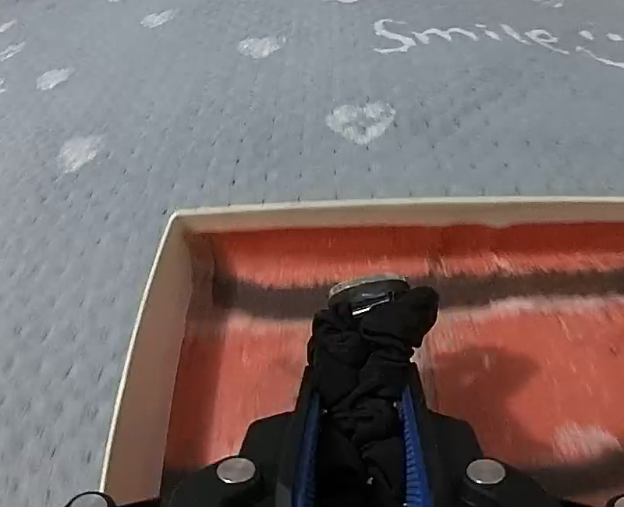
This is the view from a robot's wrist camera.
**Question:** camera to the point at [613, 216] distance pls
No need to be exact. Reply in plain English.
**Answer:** Close to 0.17 m.

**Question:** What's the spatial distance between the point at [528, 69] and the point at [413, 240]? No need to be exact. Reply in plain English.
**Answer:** 0.20 m

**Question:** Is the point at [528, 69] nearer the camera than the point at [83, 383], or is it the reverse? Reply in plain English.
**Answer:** the point at [83, 383]

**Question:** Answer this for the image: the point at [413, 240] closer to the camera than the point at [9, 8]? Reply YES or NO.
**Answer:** YES

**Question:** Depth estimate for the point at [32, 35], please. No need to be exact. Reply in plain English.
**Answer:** That's 0.48 m.

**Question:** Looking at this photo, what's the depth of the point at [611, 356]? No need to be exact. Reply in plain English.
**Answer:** Close to 0.16 m.

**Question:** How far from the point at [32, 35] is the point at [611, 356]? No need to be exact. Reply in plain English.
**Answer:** I'd say 0.64 m.

